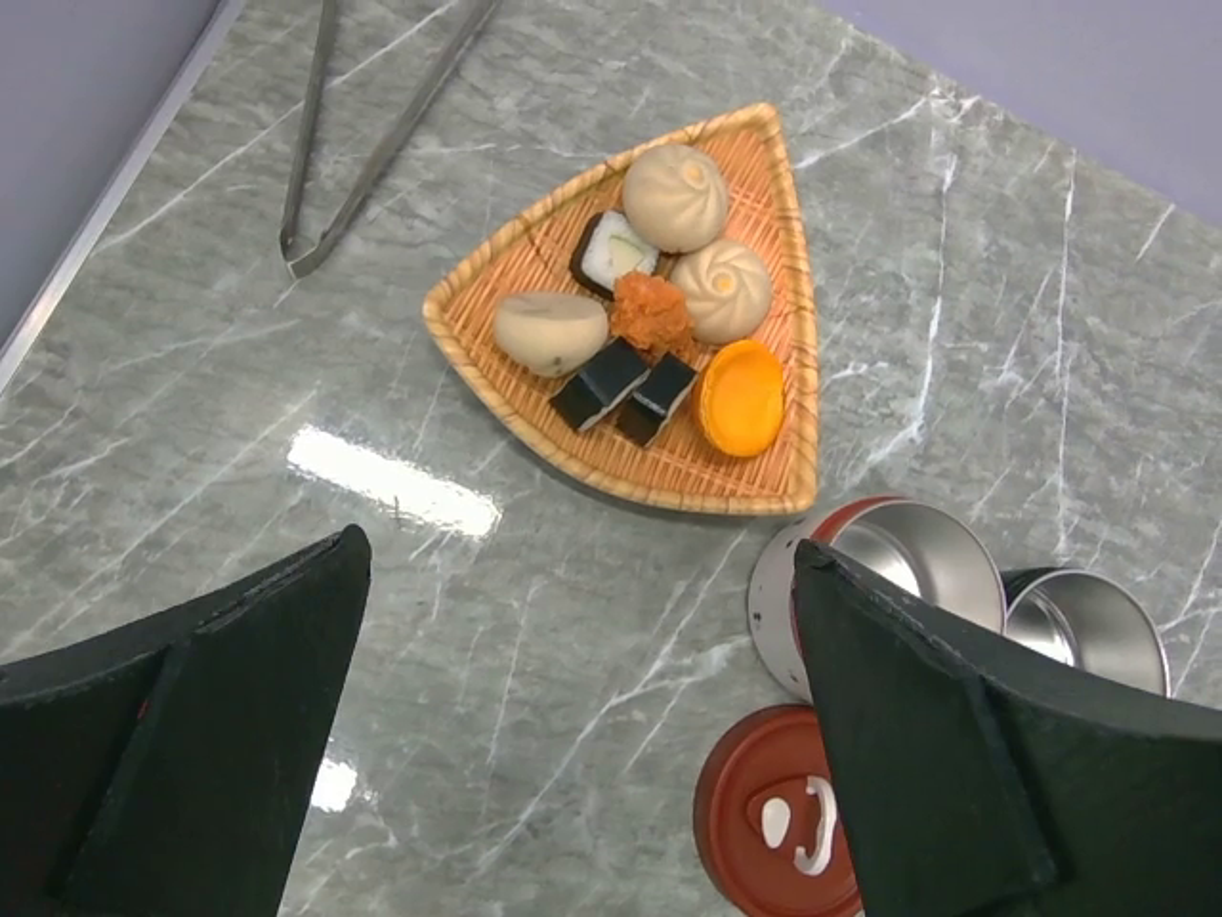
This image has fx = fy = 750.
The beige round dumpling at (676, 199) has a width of 2.1 inches.
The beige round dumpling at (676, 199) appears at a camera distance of 15.2 inches.
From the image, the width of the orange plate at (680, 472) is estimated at 8.0 inches.
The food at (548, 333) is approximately 2.2 inches in width.
